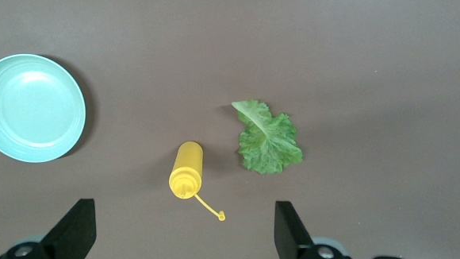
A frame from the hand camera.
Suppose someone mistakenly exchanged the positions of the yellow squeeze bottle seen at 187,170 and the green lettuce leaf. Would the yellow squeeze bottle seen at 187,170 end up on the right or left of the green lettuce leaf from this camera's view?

right

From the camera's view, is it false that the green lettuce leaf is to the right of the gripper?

no

